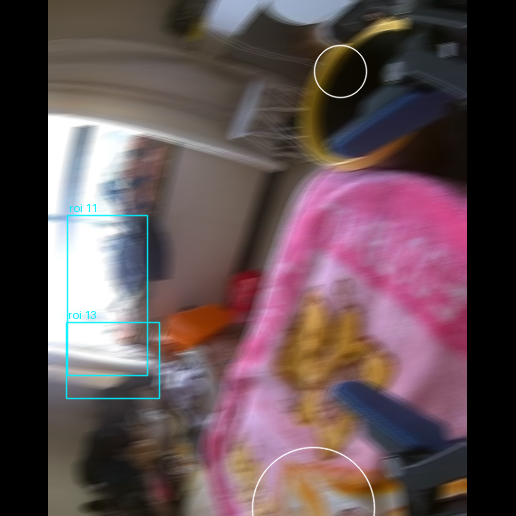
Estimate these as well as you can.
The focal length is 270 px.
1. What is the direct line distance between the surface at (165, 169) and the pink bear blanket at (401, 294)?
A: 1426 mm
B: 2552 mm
A
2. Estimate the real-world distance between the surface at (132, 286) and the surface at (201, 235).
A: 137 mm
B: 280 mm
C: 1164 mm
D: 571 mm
D
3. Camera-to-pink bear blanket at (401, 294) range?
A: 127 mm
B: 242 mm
B
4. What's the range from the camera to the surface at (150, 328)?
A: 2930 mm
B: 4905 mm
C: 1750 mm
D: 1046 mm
C
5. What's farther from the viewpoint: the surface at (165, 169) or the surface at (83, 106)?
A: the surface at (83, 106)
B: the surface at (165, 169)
B
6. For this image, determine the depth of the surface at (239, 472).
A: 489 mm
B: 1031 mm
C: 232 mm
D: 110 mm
A
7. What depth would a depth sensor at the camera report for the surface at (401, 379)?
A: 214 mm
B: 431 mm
A
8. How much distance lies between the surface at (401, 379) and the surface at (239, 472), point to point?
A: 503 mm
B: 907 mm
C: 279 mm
A
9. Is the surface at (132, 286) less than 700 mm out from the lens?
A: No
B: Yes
A
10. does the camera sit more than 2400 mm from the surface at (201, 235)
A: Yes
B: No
B
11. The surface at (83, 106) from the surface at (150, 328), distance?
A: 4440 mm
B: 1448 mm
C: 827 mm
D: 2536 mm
B
